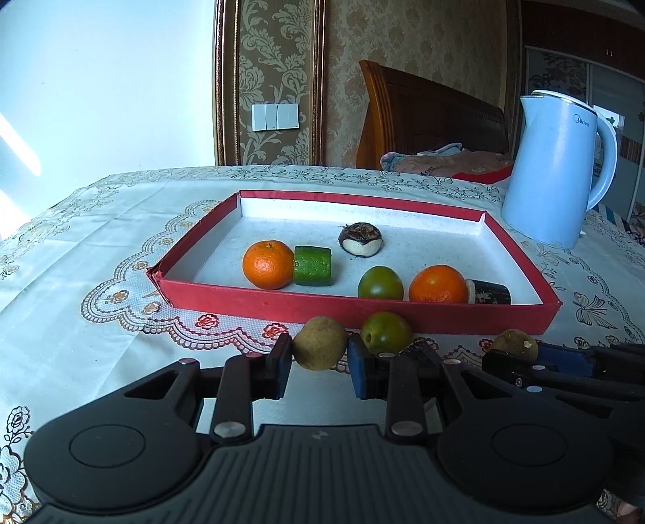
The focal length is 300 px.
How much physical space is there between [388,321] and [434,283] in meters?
0.053

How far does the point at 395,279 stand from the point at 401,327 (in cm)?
5.0

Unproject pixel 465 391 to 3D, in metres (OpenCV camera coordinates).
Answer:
(0.040, 0.034, 0.070)

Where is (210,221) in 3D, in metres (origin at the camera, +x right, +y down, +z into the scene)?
(-0.114, -0.050, 0.302)

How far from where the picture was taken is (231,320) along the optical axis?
8.55 inches

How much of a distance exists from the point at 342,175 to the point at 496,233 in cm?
34.4

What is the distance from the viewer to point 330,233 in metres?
0.337

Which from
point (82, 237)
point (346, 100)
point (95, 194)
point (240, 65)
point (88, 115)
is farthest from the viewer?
point (346, 100)

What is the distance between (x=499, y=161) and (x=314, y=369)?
1902 mm

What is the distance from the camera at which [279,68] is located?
2.735ft

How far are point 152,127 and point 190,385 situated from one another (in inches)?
36.05

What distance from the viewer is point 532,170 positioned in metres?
0.353

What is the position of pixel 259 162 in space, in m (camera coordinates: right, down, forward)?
(-0.202, -0.354, 0.957)

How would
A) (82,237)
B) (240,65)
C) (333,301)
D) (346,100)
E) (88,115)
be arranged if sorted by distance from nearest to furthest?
1. (333,301)
2. (82,237)
3. (88,115)
4. (240,65)
5. (346,100)

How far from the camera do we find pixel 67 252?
29.1 centimetres

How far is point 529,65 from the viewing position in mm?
2258

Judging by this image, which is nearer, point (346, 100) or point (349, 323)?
point (349, 323)

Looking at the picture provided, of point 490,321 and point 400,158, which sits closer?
point 490,321

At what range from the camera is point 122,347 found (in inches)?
7.06

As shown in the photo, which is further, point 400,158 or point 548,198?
point 400,158

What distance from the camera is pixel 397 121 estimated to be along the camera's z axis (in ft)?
3.826

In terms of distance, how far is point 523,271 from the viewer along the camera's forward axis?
0.814ft

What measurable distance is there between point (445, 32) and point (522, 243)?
5.717ft
